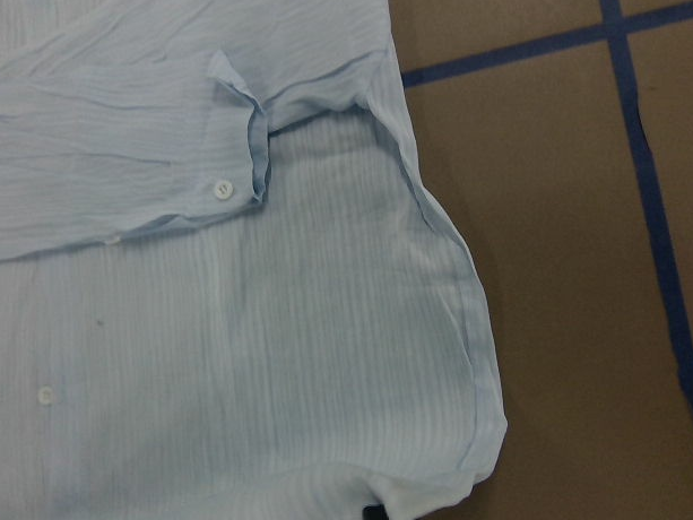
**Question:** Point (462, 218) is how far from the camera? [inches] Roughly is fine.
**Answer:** The distance from the camera to point (462, 218) is 12 in.

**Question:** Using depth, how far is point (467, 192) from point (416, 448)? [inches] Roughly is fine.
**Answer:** distance from point (467, 192) to point (416, 448) is roughly 6 in

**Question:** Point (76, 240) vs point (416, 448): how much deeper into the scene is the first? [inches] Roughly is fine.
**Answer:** Point (76, 240) sits deeper in the scene than point (416, 448), by 3 in.

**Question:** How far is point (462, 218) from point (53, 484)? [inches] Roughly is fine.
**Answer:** distance from point (462, 218) to point (53, 484) is roughly 12 in

